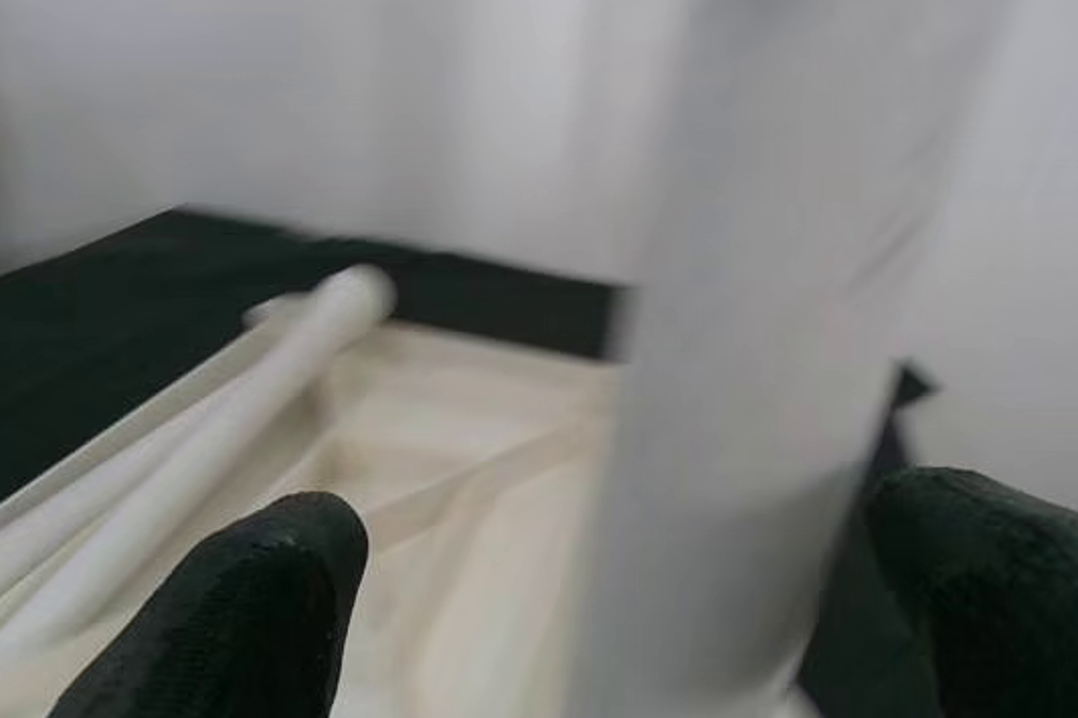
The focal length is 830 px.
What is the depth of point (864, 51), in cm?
7.4
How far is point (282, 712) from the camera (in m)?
0.072
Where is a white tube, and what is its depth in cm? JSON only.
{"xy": [350, 302], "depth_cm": 55.2}
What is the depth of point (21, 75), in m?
0.866
